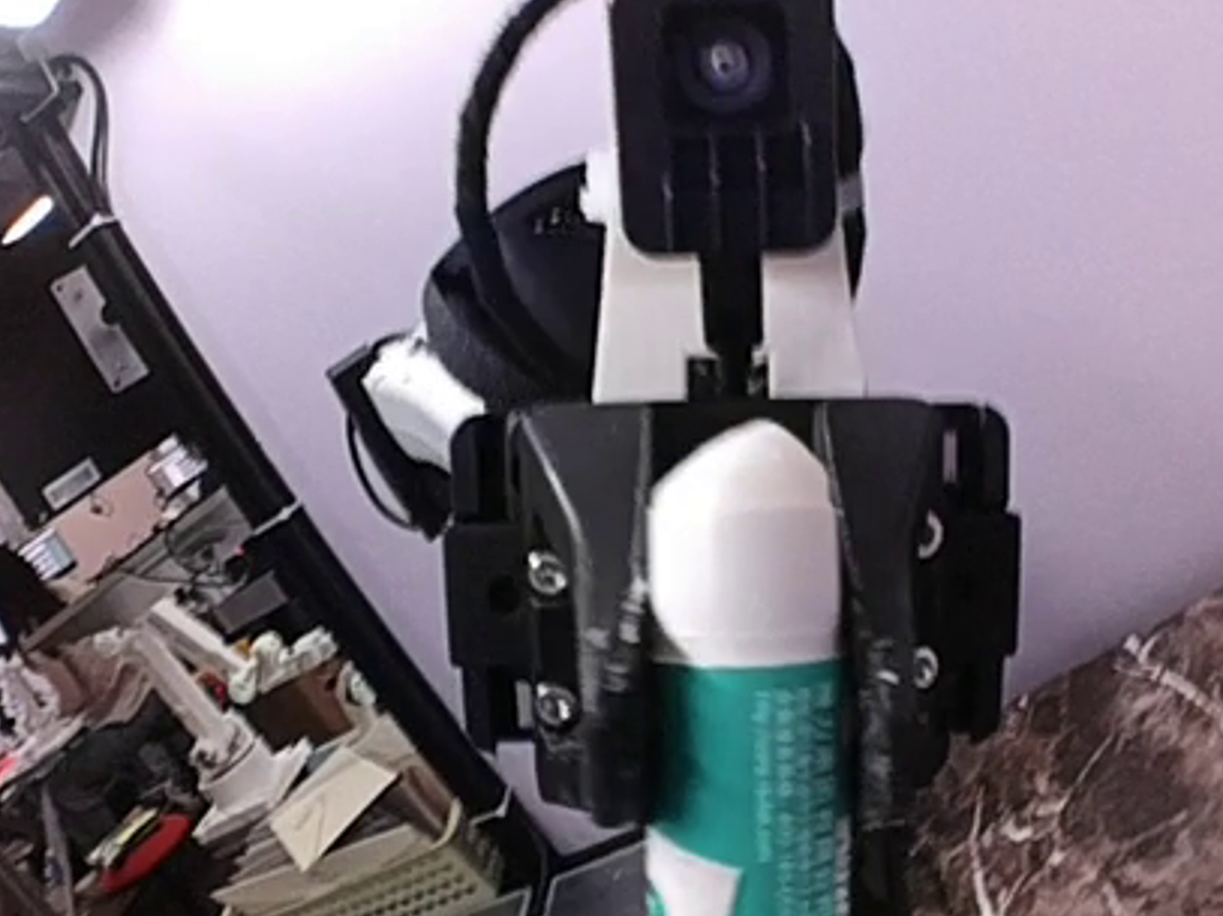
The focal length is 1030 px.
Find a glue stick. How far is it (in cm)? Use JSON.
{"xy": [743, 563], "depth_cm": 10.5}
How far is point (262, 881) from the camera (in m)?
0.787
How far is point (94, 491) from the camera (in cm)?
76.3
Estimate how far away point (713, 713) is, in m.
0.106
